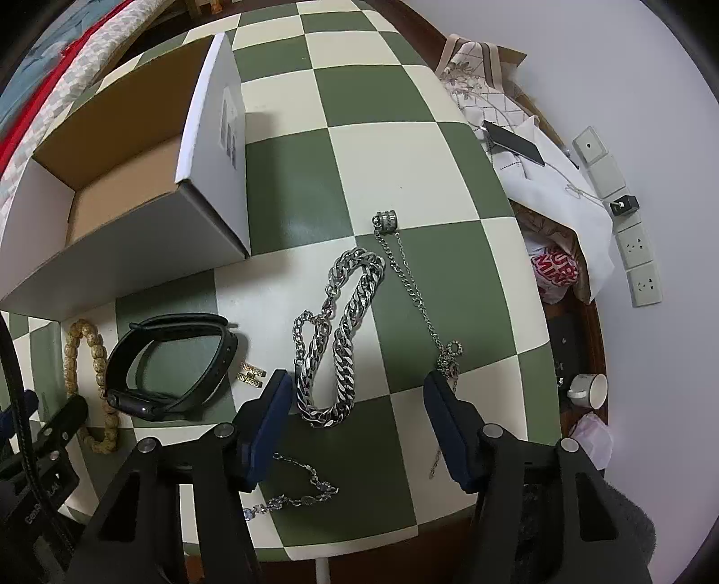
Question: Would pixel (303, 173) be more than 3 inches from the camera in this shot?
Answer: Yep

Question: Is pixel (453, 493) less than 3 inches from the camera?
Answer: Nope

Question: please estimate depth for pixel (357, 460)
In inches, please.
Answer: 4.8

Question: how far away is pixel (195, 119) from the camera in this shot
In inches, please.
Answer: 2.6

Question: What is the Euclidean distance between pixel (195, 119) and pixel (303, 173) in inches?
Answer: 3.2

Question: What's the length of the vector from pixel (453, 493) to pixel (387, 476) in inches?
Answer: 1.7

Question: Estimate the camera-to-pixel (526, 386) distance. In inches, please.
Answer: 5.3

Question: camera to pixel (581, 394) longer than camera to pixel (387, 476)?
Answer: Yep

